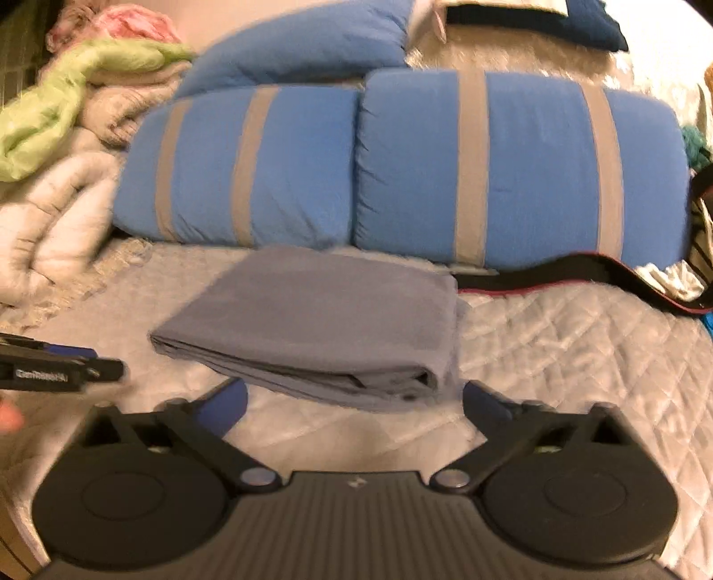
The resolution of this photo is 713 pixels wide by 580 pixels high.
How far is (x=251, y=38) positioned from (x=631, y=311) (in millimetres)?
933

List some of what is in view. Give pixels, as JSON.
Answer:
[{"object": "green cloth", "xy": [67, 94]}]

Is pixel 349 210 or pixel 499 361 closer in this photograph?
pixel 499 361

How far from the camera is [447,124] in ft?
1.436

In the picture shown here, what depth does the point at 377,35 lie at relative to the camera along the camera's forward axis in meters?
0.512

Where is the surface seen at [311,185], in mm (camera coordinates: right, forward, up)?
(-73, 532, 195)

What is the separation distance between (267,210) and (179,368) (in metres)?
0.345

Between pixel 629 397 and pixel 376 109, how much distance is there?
528mm

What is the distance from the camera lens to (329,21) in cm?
52.3

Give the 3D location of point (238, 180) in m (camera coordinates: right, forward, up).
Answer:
(-0.213, 0.555, 0.222)

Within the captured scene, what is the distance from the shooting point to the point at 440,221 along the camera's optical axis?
473 millimetres

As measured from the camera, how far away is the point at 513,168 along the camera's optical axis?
413 mm

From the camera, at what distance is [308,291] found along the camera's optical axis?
0.344m

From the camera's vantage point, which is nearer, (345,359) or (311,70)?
(345,359)

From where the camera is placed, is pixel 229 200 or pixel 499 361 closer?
pixel 499 361

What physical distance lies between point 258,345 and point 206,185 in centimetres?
44.8

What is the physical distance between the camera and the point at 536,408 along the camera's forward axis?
0.268ft

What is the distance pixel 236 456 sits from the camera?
0.062 m
